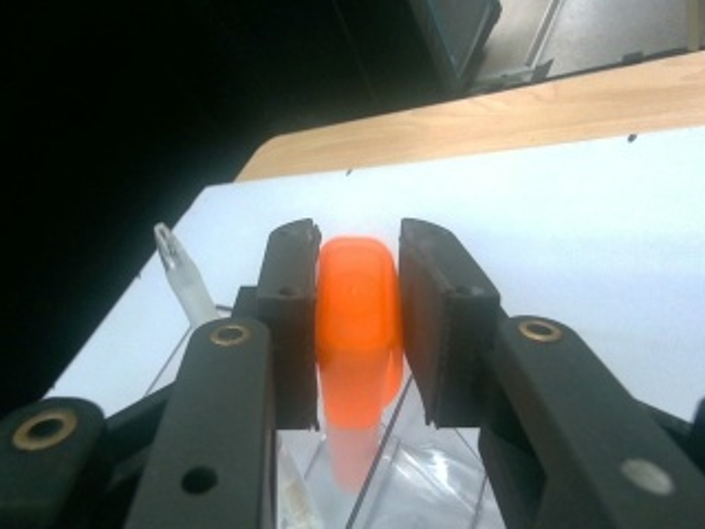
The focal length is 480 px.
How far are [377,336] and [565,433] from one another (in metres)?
0.04

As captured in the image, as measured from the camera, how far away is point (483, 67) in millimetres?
1790

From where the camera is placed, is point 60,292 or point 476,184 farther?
point 60,292

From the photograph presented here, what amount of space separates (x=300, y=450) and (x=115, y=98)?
1.08 m

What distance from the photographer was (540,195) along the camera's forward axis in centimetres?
28.2

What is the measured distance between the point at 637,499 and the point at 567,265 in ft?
0.70

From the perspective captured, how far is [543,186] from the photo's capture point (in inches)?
11.23

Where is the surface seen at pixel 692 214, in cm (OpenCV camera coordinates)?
(15.6, -2.3, 22.9)

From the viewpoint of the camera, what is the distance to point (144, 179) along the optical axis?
1.11m

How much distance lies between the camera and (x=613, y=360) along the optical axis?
203mm

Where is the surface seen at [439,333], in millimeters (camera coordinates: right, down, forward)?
(14, 11, 79)

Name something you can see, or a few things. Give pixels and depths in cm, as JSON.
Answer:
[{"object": "orange marker", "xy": [358, 331], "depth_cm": 8.8}]

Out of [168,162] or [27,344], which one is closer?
[27,344]

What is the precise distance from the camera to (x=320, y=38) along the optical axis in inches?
52.74

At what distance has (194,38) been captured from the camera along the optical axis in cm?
123.2

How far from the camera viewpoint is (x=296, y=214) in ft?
1.30

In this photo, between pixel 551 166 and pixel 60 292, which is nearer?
pixel 551 166

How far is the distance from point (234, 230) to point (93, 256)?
73.5cm
